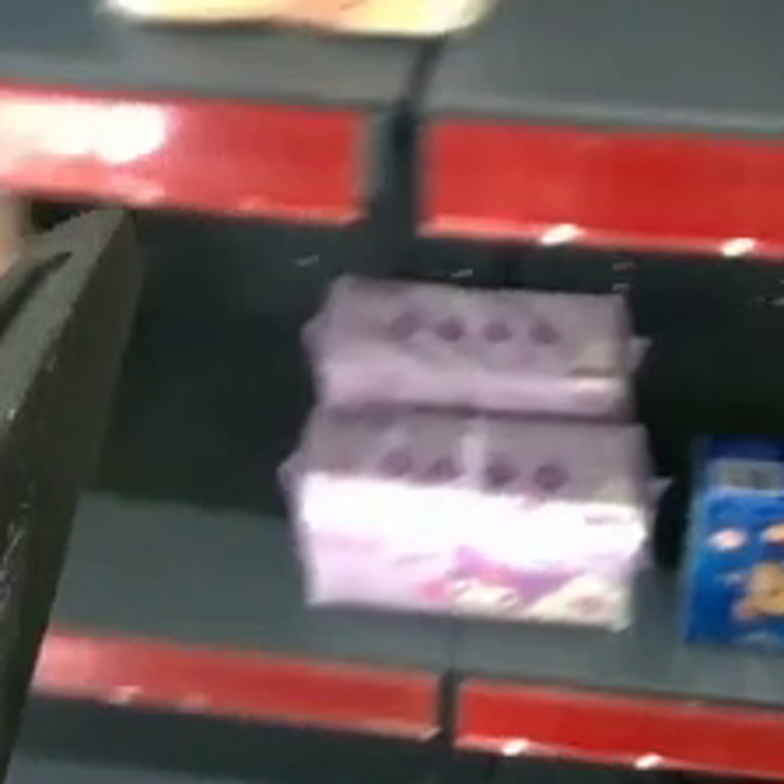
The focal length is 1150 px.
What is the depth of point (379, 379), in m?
0.716
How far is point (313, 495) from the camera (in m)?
0.652
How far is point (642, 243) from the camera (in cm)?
41.2
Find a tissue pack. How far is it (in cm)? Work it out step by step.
Location: (474, 512)
Edges: (293, 501), (645, 528)
Size in pixels = √((645 - 293)² + (528 - 501)²) = 353 px
Real size ≈ 20.1 cm
Depth = focal length × real size / size in pixels = 1150 × 20.1 / 353 = 65.5 cm
